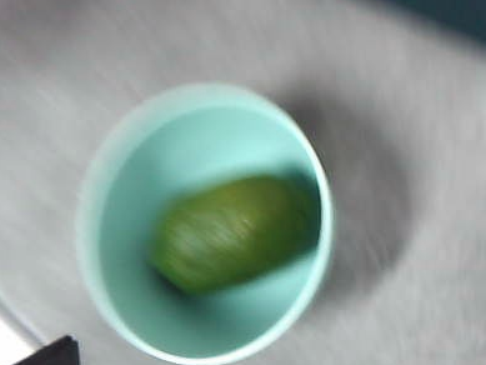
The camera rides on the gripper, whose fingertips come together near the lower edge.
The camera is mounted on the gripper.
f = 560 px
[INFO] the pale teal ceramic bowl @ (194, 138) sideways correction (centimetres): left 4.5
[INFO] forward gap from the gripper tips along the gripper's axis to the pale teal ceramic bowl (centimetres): 16.3
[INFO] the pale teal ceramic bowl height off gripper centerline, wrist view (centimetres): up 1.0
